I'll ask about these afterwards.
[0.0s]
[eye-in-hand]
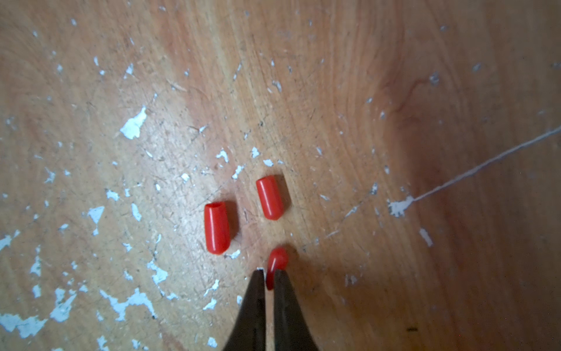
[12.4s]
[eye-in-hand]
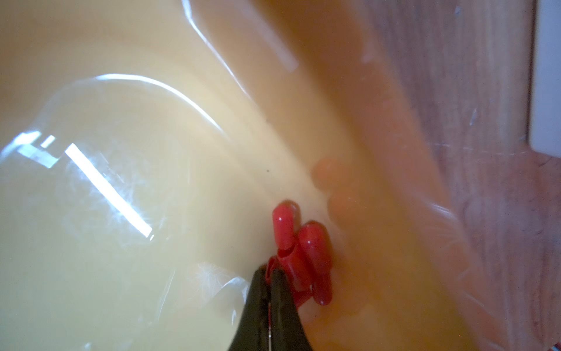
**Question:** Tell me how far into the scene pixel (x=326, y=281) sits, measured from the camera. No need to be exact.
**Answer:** 10 cm

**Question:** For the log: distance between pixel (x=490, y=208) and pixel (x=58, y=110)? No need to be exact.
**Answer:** 23 cm

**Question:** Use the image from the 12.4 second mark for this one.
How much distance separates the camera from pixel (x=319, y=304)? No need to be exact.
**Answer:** 10 cm

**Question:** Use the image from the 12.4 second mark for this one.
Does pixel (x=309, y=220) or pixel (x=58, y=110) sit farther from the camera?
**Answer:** pixel (x=309, y=220)

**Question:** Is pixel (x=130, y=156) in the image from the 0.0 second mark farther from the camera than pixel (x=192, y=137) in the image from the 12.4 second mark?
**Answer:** yes

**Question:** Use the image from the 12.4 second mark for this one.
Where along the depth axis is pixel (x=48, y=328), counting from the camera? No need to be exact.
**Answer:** 8 cm

